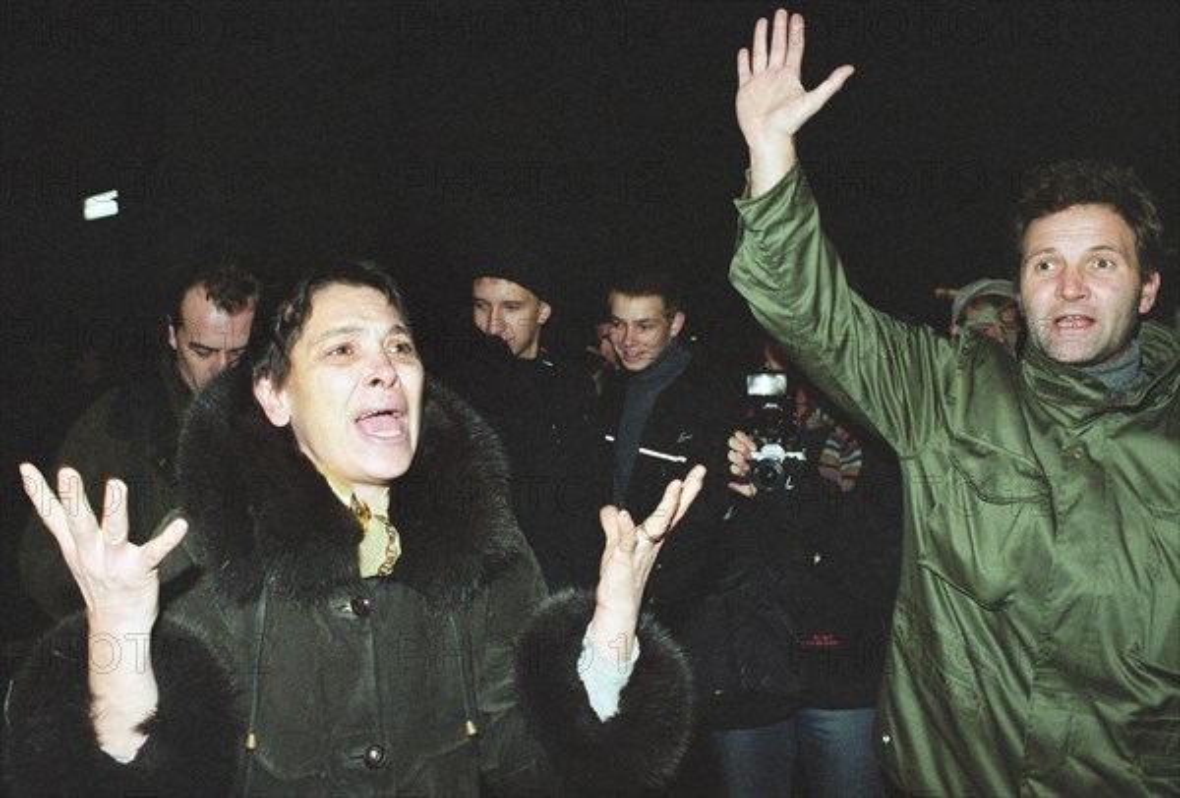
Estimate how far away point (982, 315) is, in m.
3.764
